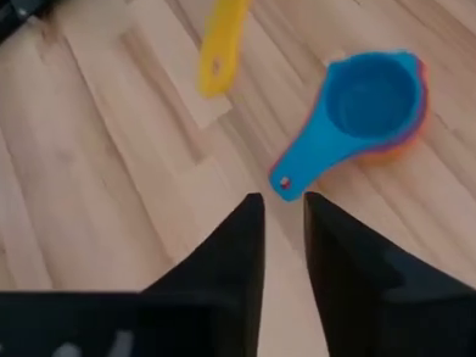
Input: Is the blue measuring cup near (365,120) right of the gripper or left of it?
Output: Right.
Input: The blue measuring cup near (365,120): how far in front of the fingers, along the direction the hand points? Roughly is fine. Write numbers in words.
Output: Two hundred fourteen millimetres.
